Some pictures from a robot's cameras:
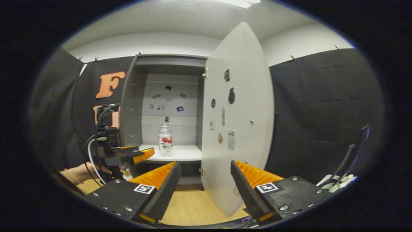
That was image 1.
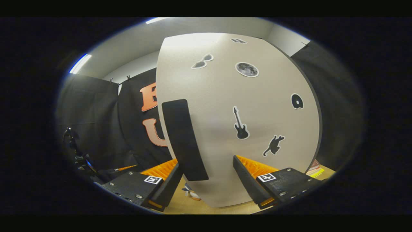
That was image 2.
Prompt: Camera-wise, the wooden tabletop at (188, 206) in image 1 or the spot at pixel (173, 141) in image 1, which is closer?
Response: wooden tabletop at (188, 206) in image 1

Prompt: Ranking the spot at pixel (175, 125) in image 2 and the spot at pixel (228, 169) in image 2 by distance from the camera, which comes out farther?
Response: spot at pixel (228, 169) in image 2

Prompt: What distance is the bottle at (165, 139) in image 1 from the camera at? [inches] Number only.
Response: 22.9

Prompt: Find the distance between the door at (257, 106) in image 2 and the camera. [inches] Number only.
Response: 6.2

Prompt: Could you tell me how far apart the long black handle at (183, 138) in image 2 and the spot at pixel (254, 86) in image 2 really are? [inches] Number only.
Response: 5.9

